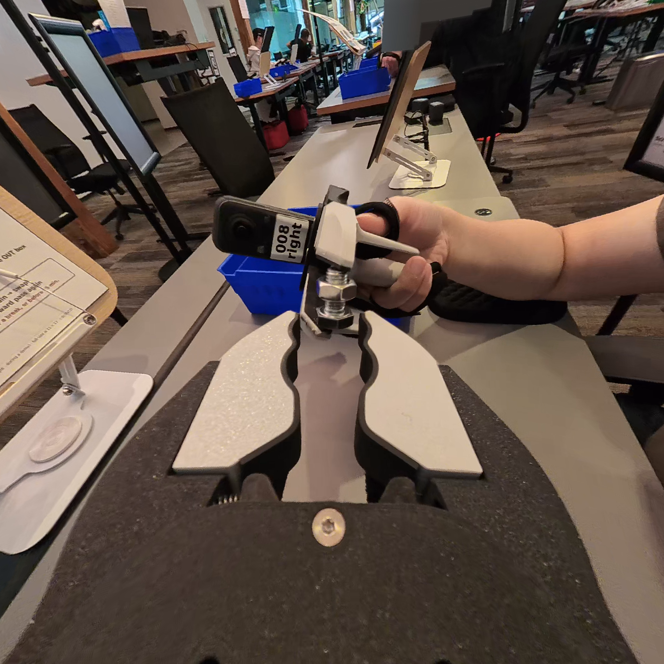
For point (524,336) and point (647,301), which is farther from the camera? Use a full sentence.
Comparing point (647,301) and point (524,336), the more distant object is point (647,301).

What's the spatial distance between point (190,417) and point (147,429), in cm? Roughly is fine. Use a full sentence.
Point (190,417) and point (147,429) are 1 cm apart.

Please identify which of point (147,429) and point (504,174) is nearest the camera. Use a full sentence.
Of the two, point (147,429) and point (504,174), the one nearest the camera is point (147,429).

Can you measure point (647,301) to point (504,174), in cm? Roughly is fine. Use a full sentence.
The real-world distance between point (647,301) and point (504,174) is approximately 160 cm.

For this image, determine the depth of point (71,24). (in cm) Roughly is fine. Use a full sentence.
From the look of it, point (71,24) is 66 cm from the camera.

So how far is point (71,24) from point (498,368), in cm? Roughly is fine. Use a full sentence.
Taking depth into account, point (71,24) and point (498,368) are 118 cm apart.

